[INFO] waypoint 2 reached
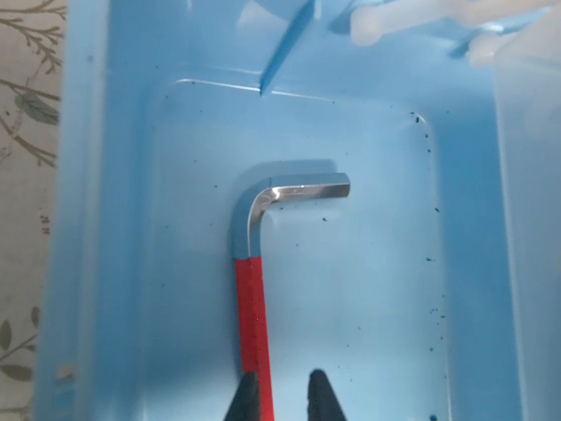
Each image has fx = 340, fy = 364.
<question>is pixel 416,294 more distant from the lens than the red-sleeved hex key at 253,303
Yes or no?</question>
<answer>yes</answer>
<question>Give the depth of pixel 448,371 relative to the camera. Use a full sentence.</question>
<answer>Pixel 448,371 sits 16.4 cm from the camera.</answer>
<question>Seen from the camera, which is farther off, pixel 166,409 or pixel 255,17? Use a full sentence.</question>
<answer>Measured from the camera, the farther of pixel 166,409 and pixel 255,17 is pixel 166,409.</answer>
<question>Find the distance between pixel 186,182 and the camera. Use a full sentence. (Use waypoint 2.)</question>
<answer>From the lens, pixel 186,182 is about 13.2 cm away.</answer>
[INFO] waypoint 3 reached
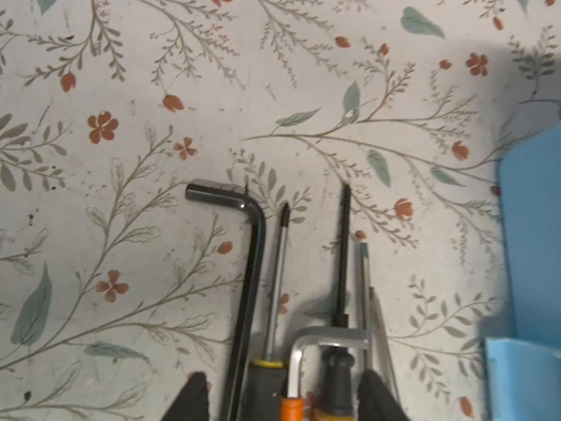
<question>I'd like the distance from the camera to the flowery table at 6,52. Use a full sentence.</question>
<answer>By my estimate, the flowery table at 6,52 is 18.4 cm from the camera.</answer>
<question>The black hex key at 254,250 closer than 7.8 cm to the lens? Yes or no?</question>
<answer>no</answer>
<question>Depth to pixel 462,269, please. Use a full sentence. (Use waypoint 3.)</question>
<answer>The z-distance from the camera to pixel 462,269 is 19.6 cm.</answer>
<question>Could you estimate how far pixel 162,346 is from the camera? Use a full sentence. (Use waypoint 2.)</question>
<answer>Pixel 162,346 has a depth from the camera of 12.5 cm.</answer>
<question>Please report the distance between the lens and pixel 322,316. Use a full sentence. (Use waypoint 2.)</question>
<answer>Looking through the camera, pixel 322,316 is about 14.6 cm away.</answer>
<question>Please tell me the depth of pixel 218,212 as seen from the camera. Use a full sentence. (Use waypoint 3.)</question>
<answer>The distance between the lens and pixel 218,212 is 18.5 cm.</answer>
